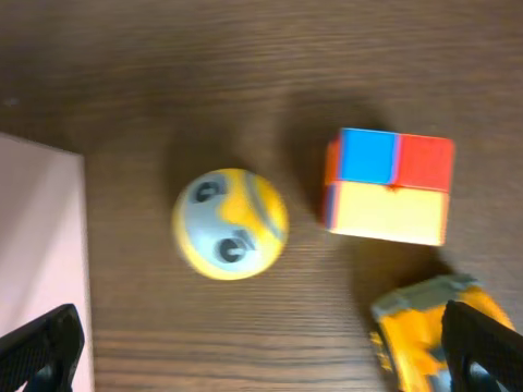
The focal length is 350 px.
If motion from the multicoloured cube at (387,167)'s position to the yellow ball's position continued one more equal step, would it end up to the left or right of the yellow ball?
left

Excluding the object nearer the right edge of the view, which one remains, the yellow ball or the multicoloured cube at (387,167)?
the yellow ball

